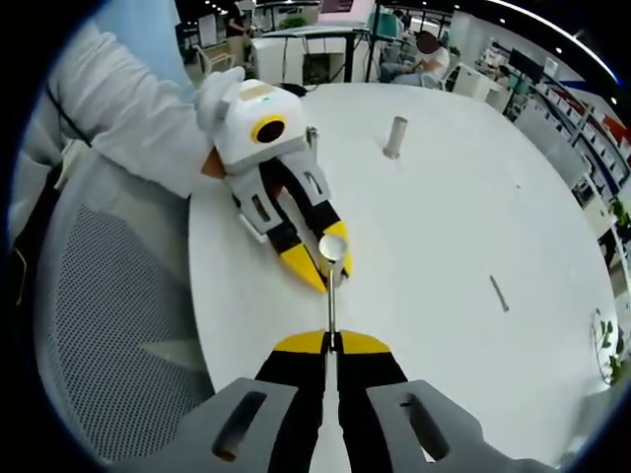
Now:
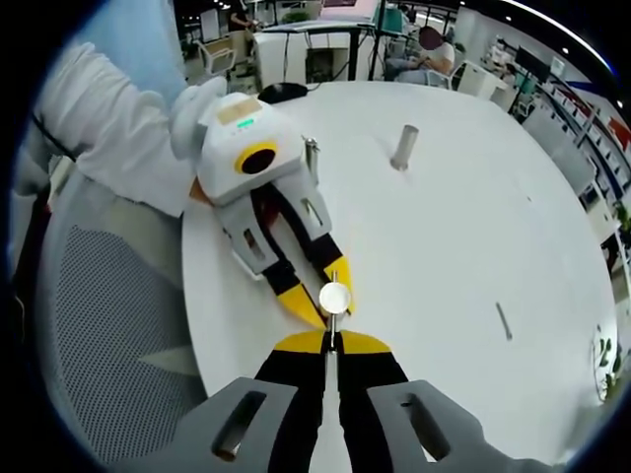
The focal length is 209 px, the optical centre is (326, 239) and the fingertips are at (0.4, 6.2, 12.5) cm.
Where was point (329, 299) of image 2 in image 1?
[327, 246]
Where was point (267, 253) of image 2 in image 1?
[272, 216]
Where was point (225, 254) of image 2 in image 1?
[231, 229]
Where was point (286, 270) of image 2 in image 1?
[289, 231]
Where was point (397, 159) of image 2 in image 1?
[389, 148]
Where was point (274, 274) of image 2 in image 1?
[278, 234]
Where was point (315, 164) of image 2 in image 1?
[315, 148]
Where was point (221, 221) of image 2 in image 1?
[232, 189]
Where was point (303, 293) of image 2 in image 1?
[304, 252]
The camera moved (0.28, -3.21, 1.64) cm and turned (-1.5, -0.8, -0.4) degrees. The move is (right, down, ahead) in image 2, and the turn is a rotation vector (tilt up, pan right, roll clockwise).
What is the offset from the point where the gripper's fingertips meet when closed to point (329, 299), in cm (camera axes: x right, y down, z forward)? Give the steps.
Same point in image 1: (327, 246)
Lens distortion: small
With the camera's turn undone = (327, 246) rotated by (1.5, 0.8, 0.4) degrees = (330, 241)
Disparity in y = 241 - 299 = -58 px
Pixels from centre = 241 - 239 = 2 px
Depth = (focal length * move down - pixels from centre * move ahead) / disparity = (209 * (-3.21) - 2 * 1.64) / (-58) = (-670.89 - 3.28) / (-58) = -674.17 / (-58) = 11.6 cm
Right of the camera = (x - centre x) * depth / focal length = (329 - 326) * 11.6 / 209 = 0.2 cm
Down from the camera = (y - centre y) * depth / focal length = (299 - 239) * 11.6 / 209 = 3.3 cm
Offset = (right, down, depth) - fingertips = (0.2, 3.3, 11.6) - (0.4, 6.2, 12.5) = (-0.2, -2.9, -0.9) cm
Between the fingers? no
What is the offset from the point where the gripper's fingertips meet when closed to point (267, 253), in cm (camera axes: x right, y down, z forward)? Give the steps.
Same point in image 1: (272, 216)
Lens distortion: small
With the camera's turn undone = (272, 216) rotated by (1.5, 0.8, 0.4) degrees = (275, 210)
Disparity in y = 210 - 253 = -43 px
Pixels from centre = 210 - 239 = -29 px
Depth = (focal length * move down - pixels from centre * move ahead) / disparity = (209 * (-3.21) - (-29) * 1.64) / (-43) = (-670.89 - (-47.56)) / (-43) = -623.33 / (-43) = 14.5 cm
Right of the camera = (x - centre x) * depth / focal length = (267 - 326) * 14.5 / 209 = -4.1 cm
Down from the camera = (y - centre y) * depth / focal length = (253 - 239) * 14.5 / 209 = 1.0 cm
Offset = (right, down, depth) - fingertips = (-4.1, 1.0, 14.5) - (0.4, 6.2, 12.5) = (-4.5, -5.2, 2.0) cm
Between the fingers? no
